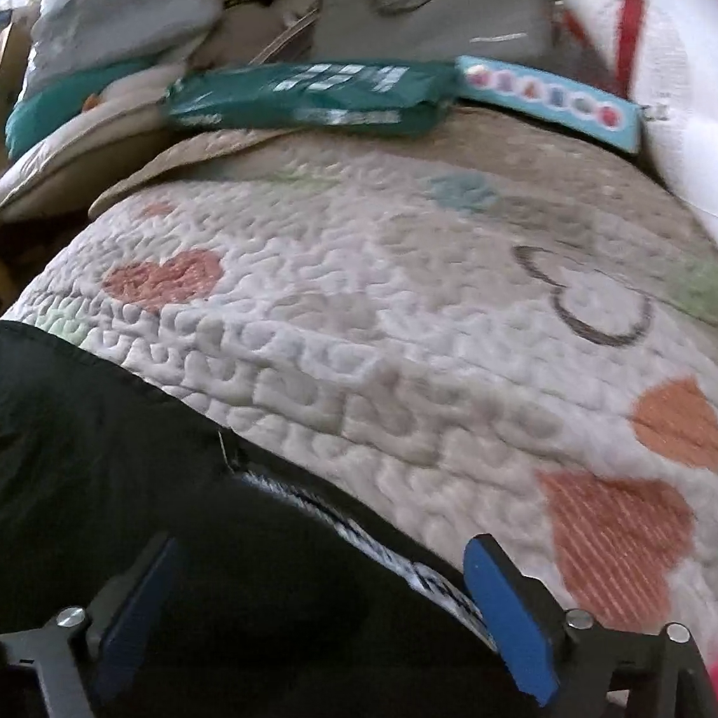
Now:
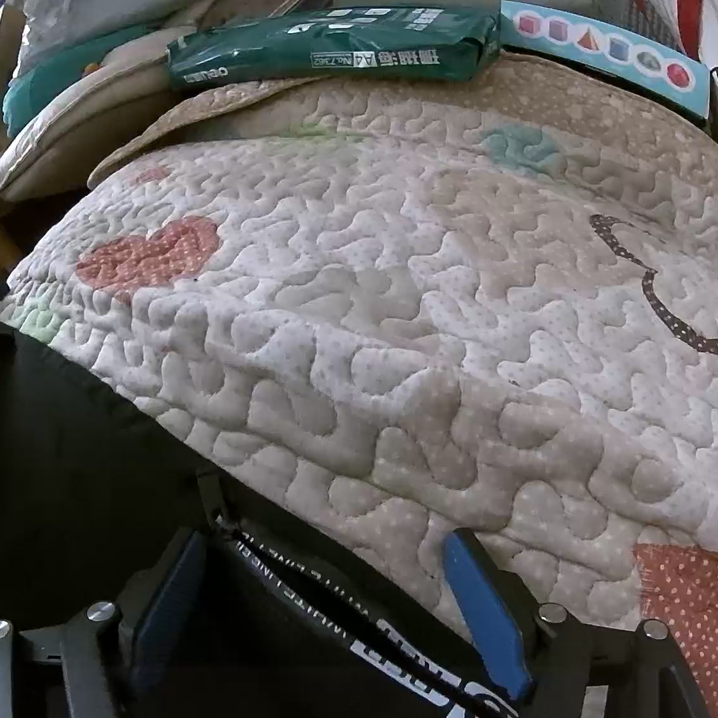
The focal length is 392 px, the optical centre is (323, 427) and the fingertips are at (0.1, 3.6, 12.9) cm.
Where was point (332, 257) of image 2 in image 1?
[311, 285]
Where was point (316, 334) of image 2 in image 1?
[303, 335]
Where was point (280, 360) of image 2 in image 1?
[278, 353]
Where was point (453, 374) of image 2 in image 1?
[396, 358]
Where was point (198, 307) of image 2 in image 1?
[216, 318]
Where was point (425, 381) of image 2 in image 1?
[376, 363]
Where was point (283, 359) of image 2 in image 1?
[280, 352]
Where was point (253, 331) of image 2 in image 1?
[258, 334]
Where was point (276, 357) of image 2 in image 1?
[275, 351]
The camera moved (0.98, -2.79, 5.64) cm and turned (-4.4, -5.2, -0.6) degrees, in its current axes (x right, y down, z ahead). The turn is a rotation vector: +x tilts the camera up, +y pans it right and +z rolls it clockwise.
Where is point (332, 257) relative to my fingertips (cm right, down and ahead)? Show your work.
Match in image 1: (311, 285)
Lens distortion: too large to triangulate
Estimated depth ≈ 16.5 cm
Right of the camera ≈ 0.4 cm
Down from the camera ≈ -7.7 cm
Offset = (right, down, depth) - fingertips = (0.4, -7.7, 16.5) - (0.1, 3.6, 12.9) = (0.3, -11.3, 3.6) cm
Between the fingers? no
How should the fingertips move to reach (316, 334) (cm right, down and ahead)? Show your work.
Match in image 1: (303, 335)
Lens distortion: small
Without the rotation = (303, 335) rotated by (4.4, 5.2, 0.6) degrees = (340, 303)
Parallax in y = 303 - 334 = -31 px
Pixels from centre = 303 - 427 = -124 px
Depth = (focal length * move down - pixels from centre * move ahead) / parallax = (392 * (-2.79) - (-124) * 5.64) / (-31) = (-1093.68 - (-699.36)) / (-31) = -394.32 / (-31) = 12.7 cm
Right of the camera = (x - centre x) * depth / focal length = (316 - 323) * 12.7 / 392 = -0.2 cm
Down from the camera = (y - centre y) * depth / focal length = (334 - 427) * 12.7 / 392 = -3.0 cm
Offset = (right, down, depth) - fingertips = (-0.2, -3.0, 12.7) - (0.1, 3.6, 12.9) = (-0.3, -6.6, -0.2) cm
Between the fingers? no
